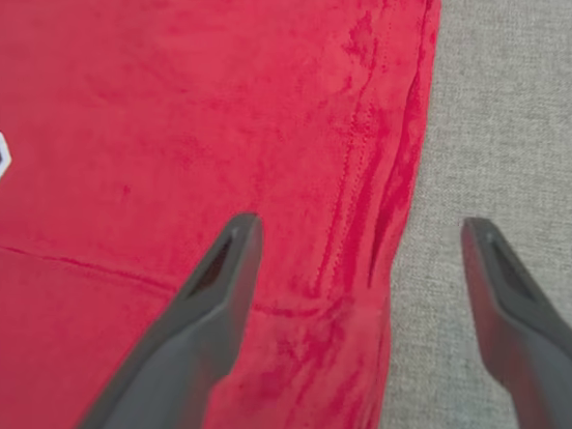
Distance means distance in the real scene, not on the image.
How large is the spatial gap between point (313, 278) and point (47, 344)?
83 mm

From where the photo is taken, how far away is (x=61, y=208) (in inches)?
7.34

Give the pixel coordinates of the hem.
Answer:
(396, 122)

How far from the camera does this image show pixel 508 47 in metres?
0.189

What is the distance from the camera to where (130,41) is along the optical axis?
0.719ft

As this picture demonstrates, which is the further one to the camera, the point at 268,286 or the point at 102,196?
the point at 102,196

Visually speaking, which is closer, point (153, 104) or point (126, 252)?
point (126, 252)

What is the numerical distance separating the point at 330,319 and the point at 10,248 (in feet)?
0.371

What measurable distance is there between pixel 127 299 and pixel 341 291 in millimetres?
66

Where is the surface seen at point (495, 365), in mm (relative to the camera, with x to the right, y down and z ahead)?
(35, 25, 83)

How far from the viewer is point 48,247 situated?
18.0 cm

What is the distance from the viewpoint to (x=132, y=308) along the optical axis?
0.163 meters

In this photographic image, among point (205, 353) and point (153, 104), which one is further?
point (153, 104)

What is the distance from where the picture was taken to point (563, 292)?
0.141 meters

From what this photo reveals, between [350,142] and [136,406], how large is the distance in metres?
0.125

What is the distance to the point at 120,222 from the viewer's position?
179mm

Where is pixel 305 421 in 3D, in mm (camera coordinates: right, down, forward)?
(5, 54, 137)

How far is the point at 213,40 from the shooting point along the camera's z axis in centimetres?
21.1
